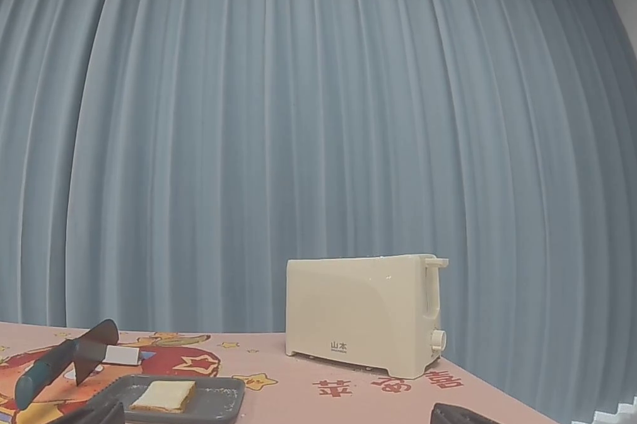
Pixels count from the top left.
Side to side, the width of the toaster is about 15 cm.
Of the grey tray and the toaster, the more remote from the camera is the toaster.
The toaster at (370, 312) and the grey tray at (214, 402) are 23 cm apart.
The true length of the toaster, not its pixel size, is 23 cm.
